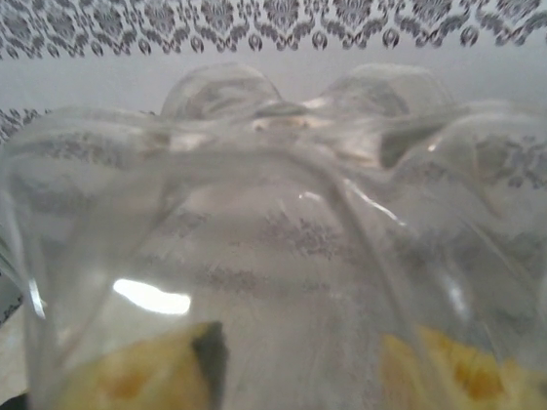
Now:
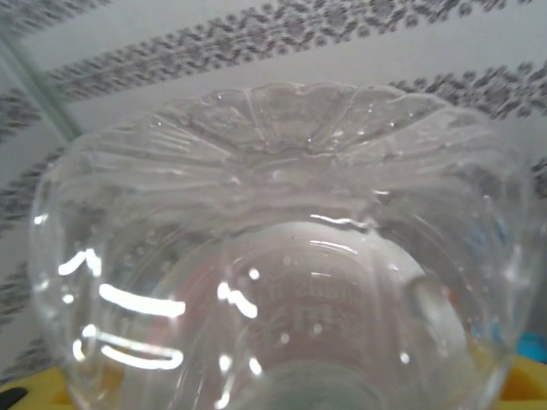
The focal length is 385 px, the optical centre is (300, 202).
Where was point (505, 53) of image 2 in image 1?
[509, 105]
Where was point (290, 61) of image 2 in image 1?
[208, 63]
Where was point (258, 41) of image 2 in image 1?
[162, 26]
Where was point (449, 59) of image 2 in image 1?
[434, 100]
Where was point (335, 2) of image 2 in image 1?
out of view
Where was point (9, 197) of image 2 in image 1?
out of view
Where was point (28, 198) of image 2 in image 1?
out of view
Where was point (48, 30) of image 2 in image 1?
out of view
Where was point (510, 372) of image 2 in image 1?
on the gripper
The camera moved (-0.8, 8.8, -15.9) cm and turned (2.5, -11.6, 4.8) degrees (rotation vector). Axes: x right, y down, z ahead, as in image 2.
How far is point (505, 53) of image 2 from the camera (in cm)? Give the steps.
In image 1: (509, 105)
Lens distortion: small
Without the rotation = (509, 105) rotated by (-2.5, 11.6, -4.8) degrees = (610, 87)
Disparity in x = 610 - 505 = 105 px
Pixels from centre = 610 - 300 = 310 px
Depth = (focal length * move right - pixels from centre * move ahead) / disparity = (385 * (-0.8) - 310 * (-15.9)) / 105 = (-308 - (-4929)) / 105 = 4621 / 105 = 44.0 cm
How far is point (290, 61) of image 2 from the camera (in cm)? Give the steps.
In image 1: (208, 63)
Lens distortion: small
Without the rotation = (208, 63) rotated by (-2.5, 11.6, -4.8) degrees = (278, 90)
Disparity in y = 90 - 61 = 29 px
Pixels from centre = 90 - 202 = -112 px
Depth = (focal length * move down - pixels from centre * move ahead) / disparity = (385 * 8.8 - (-112) * (-15.9)) / 29 = (3388 - 1780.8) / 29 = 1607.2 / 29 = 55.4 cm
